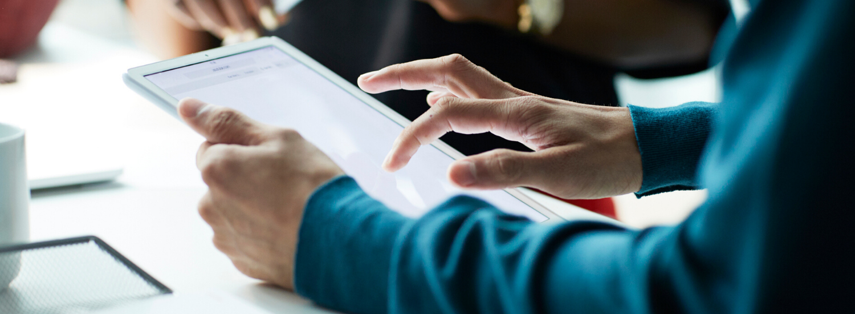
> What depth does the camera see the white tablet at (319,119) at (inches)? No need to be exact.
17 inches
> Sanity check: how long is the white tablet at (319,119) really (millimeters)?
230 millimeters
